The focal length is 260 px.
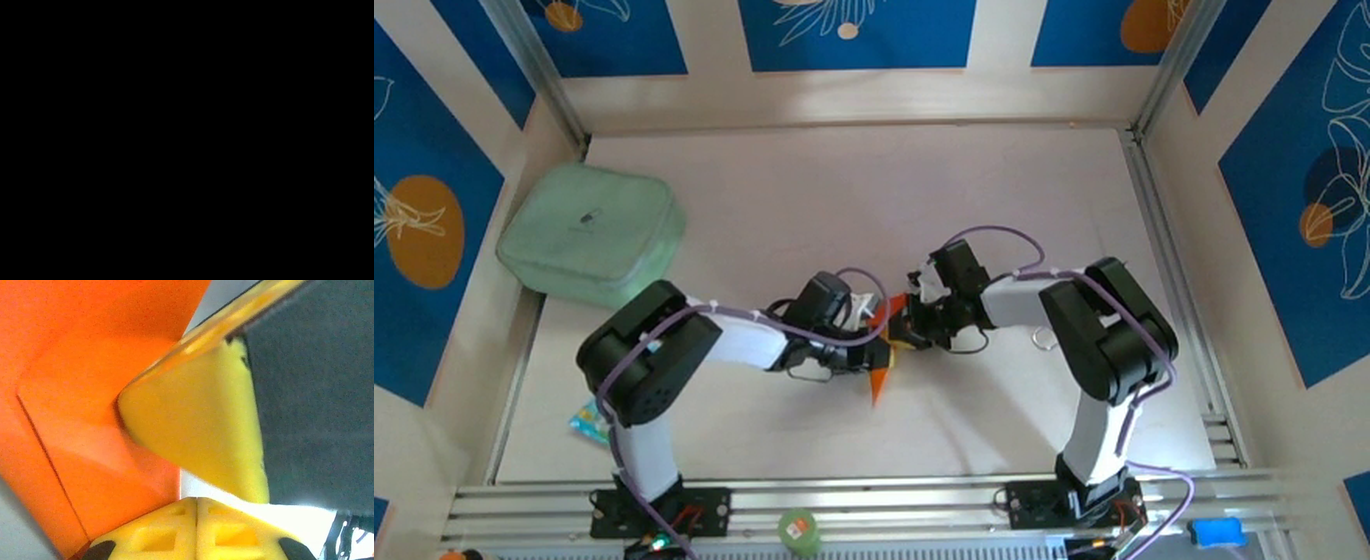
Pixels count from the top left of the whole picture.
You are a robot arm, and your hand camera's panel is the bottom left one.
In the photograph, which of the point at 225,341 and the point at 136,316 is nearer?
the point at 225,341

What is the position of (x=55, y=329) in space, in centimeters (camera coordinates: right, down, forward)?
(-2.7, -1.9, 5.5)

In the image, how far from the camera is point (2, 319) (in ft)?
0.160

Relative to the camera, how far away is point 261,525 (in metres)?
0.070

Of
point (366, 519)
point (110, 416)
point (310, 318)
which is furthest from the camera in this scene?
point (366, 519)

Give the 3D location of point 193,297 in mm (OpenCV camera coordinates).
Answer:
(2, -36, 76)

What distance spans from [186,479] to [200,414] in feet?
0.163

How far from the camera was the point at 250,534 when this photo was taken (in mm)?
70

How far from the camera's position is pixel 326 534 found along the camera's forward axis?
0.269 meters

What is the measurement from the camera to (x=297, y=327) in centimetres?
4.0

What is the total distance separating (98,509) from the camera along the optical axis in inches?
2.60

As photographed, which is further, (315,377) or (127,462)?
(127,462)

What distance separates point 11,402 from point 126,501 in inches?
1.47

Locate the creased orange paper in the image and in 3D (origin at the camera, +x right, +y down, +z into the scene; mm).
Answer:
[79,422], at (-24, 0, 60)

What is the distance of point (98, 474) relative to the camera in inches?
2.54

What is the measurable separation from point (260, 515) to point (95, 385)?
12.5 cm

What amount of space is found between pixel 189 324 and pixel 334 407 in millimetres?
55

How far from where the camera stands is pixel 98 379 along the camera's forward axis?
2.42 inches
